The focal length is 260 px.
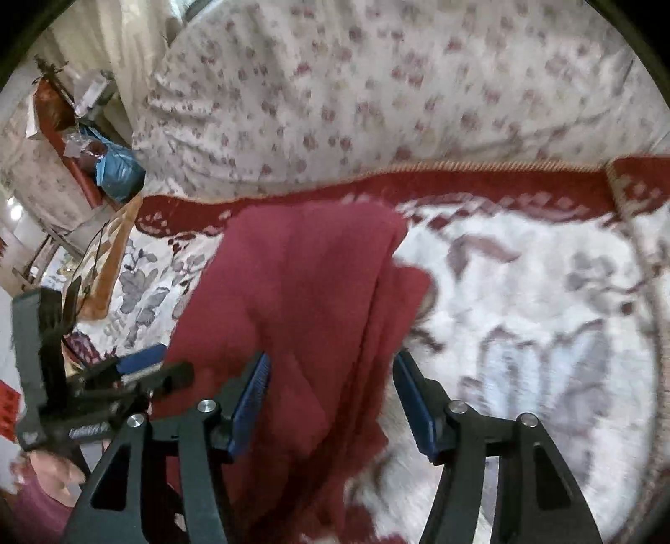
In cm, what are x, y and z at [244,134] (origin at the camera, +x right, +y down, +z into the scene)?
(-17.5, -31.3, 43.5)

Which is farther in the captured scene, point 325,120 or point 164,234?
point 164,234

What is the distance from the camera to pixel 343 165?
1.279 ft

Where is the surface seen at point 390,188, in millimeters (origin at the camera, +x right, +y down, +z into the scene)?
(84, -139, 333)

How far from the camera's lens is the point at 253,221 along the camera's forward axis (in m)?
0.235

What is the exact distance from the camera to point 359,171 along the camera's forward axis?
0.387 m

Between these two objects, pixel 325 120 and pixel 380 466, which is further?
pixel 325 120

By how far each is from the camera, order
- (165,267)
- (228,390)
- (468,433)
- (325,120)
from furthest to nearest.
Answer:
(165,267)
(325,120)
(228,390)
(468,433)

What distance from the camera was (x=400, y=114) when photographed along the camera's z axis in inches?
11.98

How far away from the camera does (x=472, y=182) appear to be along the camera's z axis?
288mm

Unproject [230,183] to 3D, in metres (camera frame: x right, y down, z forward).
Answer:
(-0.224, -0.235, 0.509)

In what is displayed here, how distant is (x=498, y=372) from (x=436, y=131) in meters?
0.324

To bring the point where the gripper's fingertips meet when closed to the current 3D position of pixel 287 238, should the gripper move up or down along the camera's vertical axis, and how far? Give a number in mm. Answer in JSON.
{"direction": "up", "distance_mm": 76}

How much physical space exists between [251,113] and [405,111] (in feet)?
0.996

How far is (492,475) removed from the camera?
3.92 inches

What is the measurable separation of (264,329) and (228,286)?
5.9 centimetres

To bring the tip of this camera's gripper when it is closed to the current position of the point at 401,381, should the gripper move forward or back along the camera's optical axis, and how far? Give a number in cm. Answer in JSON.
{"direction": "back", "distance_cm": 2.9}

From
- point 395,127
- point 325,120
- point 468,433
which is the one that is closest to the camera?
point 468,433

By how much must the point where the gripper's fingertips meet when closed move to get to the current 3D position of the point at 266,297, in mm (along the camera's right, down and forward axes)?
(-45, -31, 42)

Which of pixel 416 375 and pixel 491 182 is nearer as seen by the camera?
pixel 416 375

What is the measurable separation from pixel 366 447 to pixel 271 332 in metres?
0.091

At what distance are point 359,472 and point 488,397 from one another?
93 mm

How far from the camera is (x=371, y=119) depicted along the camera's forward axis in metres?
0.326

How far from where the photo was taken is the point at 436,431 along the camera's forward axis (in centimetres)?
6.6

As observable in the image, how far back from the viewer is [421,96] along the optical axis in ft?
0.909

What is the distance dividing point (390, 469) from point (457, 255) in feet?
0.582

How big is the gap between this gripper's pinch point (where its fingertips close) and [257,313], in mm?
66
